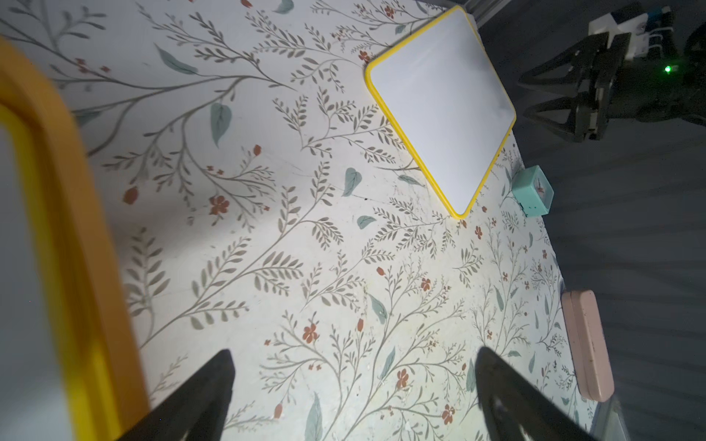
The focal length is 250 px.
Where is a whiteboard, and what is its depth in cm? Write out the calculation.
Location: (432, 81)
Opposite edges: (408, 37), (491, 166)
Size in the image = √((491 - 408)² + (166 - 37)²) = 153 px
Real size ≈ 21.6 cm
Distance = focal length · real size / size in the image = 250 · 21.6 / 153 = 35.3 cm
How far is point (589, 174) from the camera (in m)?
0.43
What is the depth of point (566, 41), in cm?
39.9
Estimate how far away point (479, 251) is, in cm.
33.6
